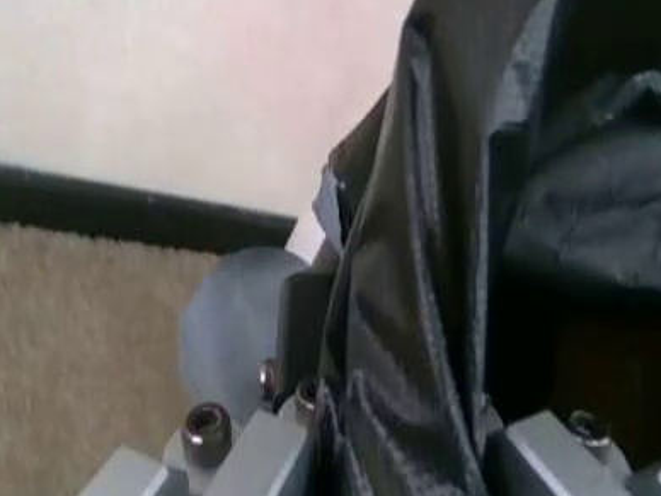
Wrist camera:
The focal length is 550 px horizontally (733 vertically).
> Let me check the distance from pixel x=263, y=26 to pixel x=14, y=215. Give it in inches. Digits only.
9.8
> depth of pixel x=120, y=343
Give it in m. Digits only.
0.480
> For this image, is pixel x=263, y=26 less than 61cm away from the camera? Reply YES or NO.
YES
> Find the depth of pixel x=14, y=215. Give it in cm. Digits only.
46.3
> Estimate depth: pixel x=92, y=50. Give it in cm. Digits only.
39.3
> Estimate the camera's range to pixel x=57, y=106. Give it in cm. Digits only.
41.5
